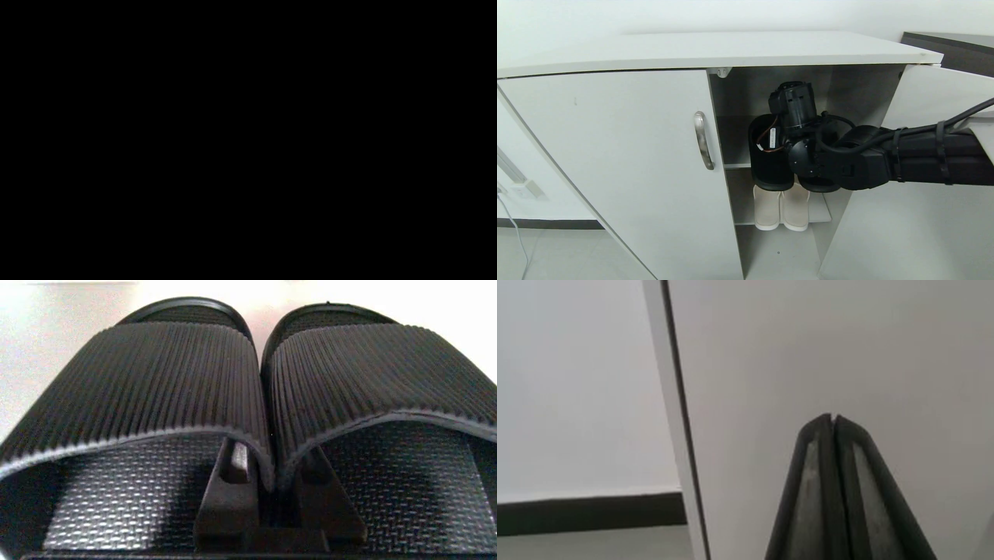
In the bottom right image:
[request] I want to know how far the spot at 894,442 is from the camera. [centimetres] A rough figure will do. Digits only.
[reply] 32
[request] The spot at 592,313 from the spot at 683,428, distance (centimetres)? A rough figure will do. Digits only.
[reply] 32
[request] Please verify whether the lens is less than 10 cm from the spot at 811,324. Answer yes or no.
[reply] No
